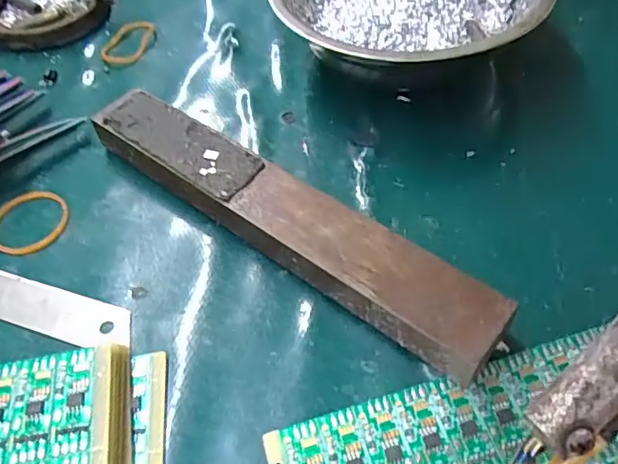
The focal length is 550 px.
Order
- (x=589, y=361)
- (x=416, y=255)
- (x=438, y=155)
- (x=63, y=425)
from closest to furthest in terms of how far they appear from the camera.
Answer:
(x=589, y=361)
(x=63, y=425)
(x=416, y=255)
(x=438, y=155)

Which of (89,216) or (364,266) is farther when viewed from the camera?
(89,216)

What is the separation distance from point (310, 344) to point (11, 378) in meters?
0.10

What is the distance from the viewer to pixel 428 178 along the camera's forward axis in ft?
0.76

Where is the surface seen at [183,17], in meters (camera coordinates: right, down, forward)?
(-0.074, -0.126, 0.325)

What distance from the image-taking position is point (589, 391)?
0.12 m

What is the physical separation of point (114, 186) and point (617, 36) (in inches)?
10.23

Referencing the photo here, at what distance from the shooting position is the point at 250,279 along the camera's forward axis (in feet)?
0.68

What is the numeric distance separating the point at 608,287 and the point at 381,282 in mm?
82

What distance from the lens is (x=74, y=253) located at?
221mm

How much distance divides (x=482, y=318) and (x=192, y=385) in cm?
9.6

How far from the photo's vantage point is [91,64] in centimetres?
30.1

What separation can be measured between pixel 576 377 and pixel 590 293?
0.08 meters

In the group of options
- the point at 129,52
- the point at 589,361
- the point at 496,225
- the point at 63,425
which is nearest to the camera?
the point at 589,361

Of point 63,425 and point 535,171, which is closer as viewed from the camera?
point 63,425

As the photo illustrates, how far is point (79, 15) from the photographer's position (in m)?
0.32

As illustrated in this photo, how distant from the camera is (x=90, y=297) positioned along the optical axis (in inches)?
8.12

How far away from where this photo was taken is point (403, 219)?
219 mm

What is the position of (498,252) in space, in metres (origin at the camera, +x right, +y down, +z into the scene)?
(0.071, 0.008, 0.207)

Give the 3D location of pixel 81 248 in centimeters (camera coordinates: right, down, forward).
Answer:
(-9.2, 0.7, 22.3)

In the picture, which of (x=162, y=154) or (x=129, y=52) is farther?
(x=129, y=52)

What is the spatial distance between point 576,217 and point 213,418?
154mm

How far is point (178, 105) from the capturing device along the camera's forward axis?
28.1cm
